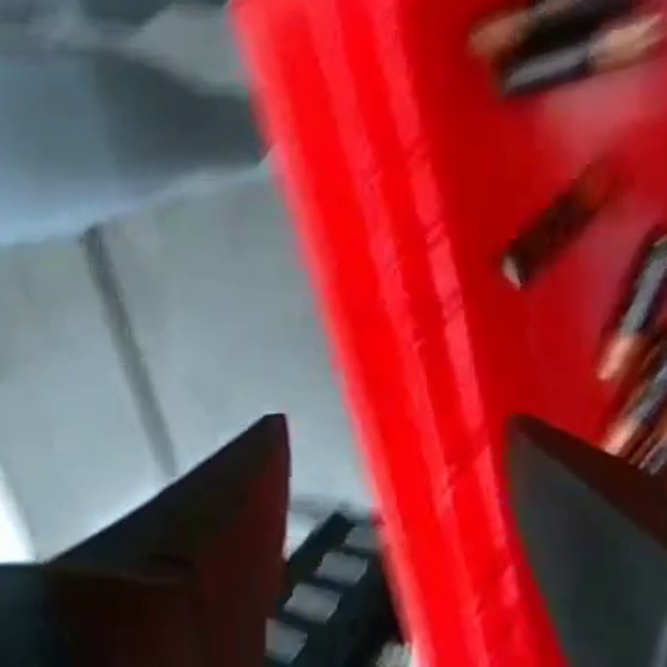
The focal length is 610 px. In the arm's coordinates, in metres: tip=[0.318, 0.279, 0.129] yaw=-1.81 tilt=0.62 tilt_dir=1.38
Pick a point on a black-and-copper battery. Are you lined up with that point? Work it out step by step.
Black-and-copper battery: pixel (658, 263)
Where the gripper would land if lowered vertically: (600, 277)
Error right in the picture ≈ 0.018 m
Error up in the picture ≈ 0.007 m
Picture right, in the arm's axes = (cos(yaw), sin(yaw)) = (cos(-1.81), sin(-1.81)) = (-0.237, -0.972)
Picture up, in the arm's axes = (-sin(yaw), cos(yaw)) = (0.972, -0.237)
Move = error right · picture right + error up · picture up = 0.018 · (-0.237, -0.972) + 0.007 · (0.972, -0.237) = (0.003, -0.019) m
Target = tip + move = (0.318, 0.279) + (0.003, -0.019) = (0.321, 0.260) m
Length of the move = √(0.003² + (-0.019)²) = 0.019 m
Lined up (within 0.02 m)? 0.019 < 0.02, so yes
